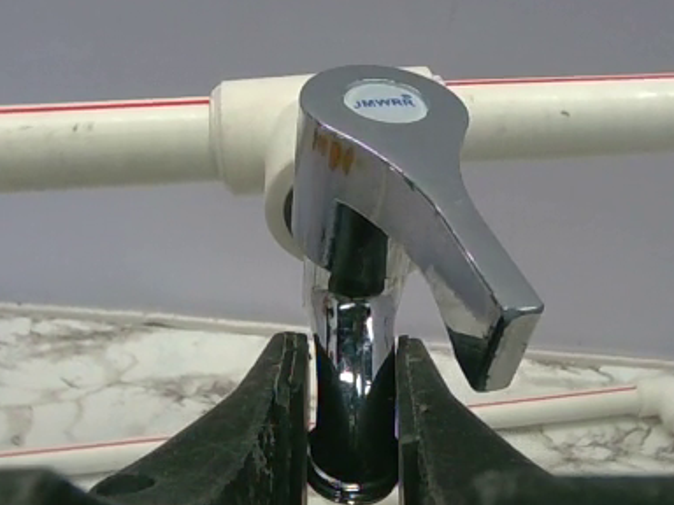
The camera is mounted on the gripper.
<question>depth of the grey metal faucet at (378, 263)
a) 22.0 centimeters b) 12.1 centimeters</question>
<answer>b) 12.1 centimeters</answer>
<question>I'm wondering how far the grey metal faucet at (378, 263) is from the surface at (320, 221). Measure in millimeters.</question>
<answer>13 millimeters.</answer>
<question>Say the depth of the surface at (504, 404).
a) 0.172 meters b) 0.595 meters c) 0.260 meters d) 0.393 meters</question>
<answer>b) 0.595 meters</answer>
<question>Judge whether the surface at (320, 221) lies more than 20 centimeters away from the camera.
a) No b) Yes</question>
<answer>a) No</answer>
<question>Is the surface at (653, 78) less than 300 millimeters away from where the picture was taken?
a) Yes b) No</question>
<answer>a) Yes</answer>
